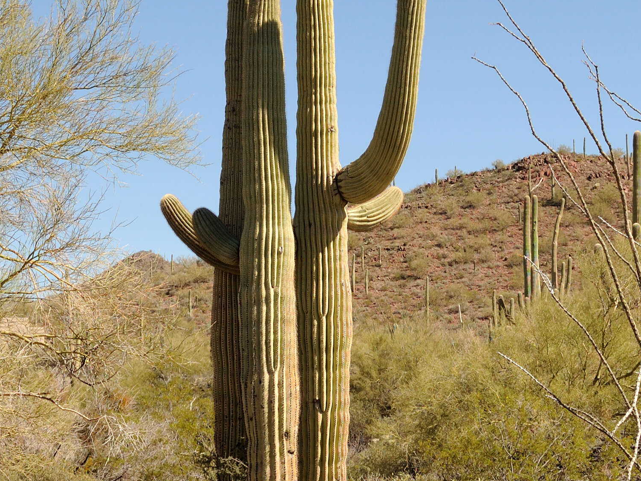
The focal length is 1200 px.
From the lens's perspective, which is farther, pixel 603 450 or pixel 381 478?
pixel 381 478

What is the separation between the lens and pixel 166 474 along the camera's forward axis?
582 inches

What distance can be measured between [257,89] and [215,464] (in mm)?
4273

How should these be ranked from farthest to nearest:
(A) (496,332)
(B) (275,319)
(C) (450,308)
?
1. (C) (450,308)
2. (A) (496,332)
3. (B) (275,319)

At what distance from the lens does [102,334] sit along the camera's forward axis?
1131 centimetres

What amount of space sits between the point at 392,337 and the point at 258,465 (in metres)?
15.2

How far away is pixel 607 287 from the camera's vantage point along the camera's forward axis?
48.0 ft

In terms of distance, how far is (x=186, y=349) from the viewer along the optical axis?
1750 centimetres

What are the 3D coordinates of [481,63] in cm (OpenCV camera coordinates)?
(71, -78, 523)

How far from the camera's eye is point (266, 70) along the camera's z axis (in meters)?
11.1

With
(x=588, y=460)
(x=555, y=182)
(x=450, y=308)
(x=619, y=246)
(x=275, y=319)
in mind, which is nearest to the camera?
(x=555, y=182)

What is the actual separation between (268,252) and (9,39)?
3.15 metres

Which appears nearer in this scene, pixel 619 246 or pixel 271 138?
pixel 271 138

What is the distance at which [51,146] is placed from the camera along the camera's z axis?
37.3 feet

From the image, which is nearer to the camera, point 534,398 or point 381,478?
point 534,398

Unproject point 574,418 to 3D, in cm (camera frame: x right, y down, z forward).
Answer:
(266, 185, 1291)

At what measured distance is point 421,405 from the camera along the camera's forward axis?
17.7 meters

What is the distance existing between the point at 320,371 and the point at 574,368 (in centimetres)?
500

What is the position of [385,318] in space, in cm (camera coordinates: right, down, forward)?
(195, 232, 3685)

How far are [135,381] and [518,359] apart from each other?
4.96 m

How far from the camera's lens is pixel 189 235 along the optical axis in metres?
12.3

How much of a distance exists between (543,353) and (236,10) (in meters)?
5.70

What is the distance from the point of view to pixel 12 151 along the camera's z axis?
11.1 metres
